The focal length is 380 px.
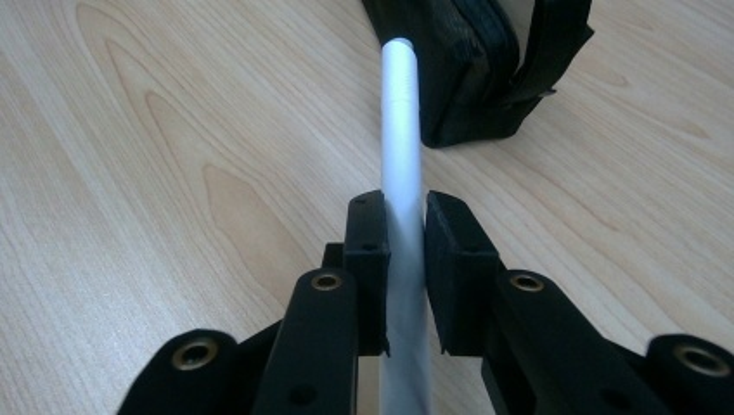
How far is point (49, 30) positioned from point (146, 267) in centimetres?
16.6

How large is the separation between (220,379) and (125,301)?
117 mm

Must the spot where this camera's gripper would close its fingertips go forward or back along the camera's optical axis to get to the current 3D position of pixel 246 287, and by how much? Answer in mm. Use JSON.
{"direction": "forward", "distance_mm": 39}

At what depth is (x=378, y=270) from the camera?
0.254 feet

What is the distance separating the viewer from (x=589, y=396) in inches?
1.87

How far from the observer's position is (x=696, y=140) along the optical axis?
0.21m

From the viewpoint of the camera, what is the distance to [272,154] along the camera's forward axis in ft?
0.60

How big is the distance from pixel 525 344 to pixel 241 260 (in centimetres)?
12.4

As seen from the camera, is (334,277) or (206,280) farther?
(206,280)

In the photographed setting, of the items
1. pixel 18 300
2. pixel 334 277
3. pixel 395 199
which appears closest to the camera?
pixel 334 277

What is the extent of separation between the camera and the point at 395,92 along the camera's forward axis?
0.446 feet

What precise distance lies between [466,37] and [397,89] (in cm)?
3.5

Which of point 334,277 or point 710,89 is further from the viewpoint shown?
point 710,89

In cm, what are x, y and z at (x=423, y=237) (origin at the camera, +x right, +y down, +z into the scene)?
(1.6, 0.9, 10.9)

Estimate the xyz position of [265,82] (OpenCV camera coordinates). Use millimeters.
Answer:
(-55, -68, 206)

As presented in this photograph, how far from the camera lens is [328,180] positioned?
0.18 m

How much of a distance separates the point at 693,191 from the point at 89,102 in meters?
0.31

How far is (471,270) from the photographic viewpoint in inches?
2.97

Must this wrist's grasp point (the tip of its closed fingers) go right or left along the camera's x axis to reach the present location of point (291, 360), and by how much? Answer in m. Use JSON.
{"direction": "left", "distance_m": 0.020}

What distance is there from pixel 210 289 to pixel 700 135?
26.7cm

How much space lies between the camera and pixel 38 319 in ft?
0.46

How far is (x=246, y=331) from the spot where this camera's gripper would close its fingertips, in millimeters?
75

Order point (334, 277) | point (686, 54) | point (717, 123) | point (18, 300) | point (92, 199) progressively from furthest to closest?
point (686, 54)
point (717, 123)
point (92, 199)
point (18, 300)
point (334, 277)

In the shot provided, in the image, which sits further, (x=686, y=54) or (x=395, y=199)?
(x=686, y=54)

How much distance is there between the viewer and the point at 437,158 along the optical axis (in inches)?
7.44

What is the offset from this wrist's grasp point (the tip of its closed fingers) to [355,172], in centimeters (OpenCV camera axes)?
(-1.4, -2.3, 6.9)

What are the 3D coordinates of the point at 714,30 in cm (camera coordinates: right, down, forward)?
(23.8, -12.1, 25.7)
